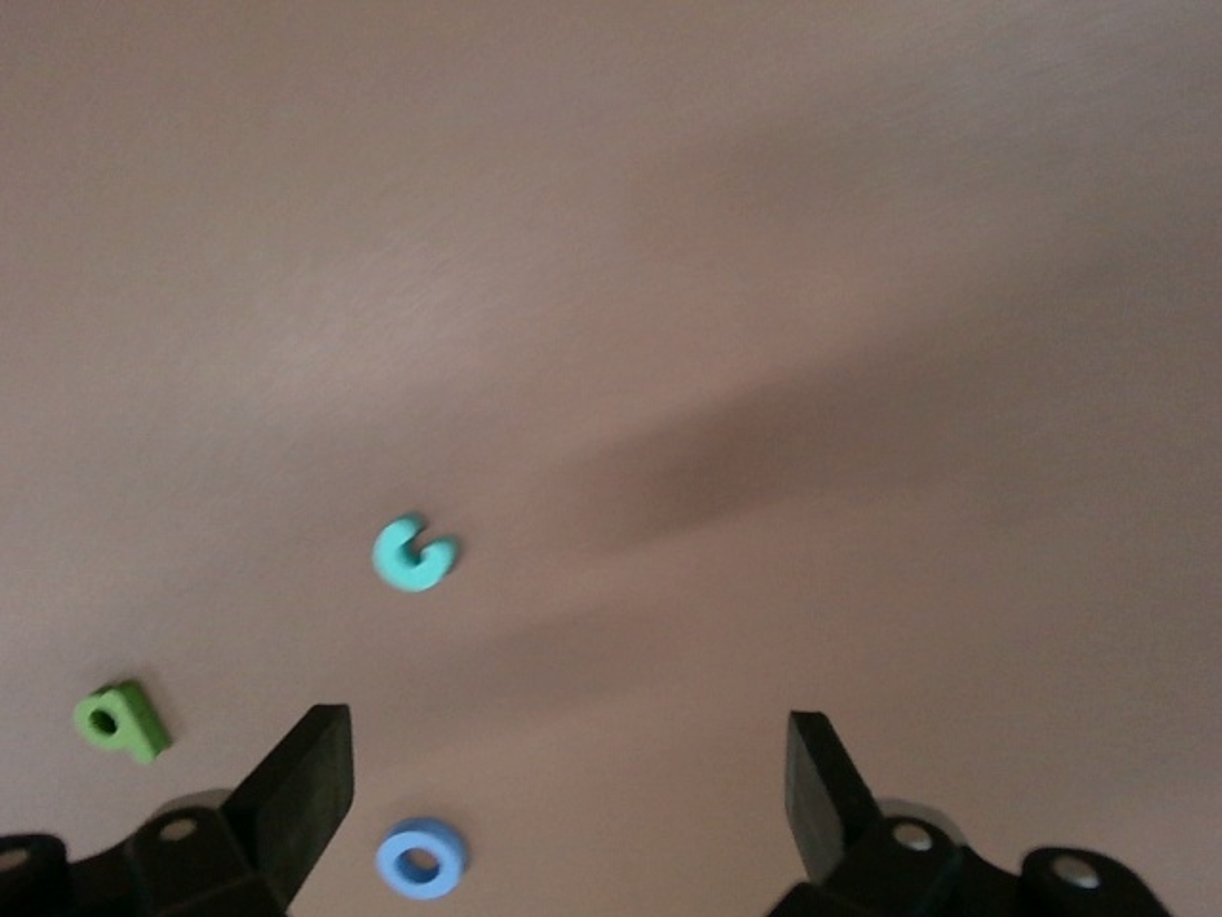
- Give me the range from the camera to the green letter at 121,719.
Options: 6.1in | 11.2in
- 11.2in
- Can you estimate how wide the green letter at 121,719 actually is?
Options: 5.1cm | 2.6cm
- 2.6cm
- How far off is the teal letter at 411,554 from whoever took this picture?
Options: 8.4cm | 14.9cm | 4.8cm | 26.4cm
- 26.4cm
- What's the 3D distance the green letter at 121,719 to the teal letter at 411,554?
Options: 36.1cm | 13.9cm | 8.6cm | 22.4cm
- 13.9cm
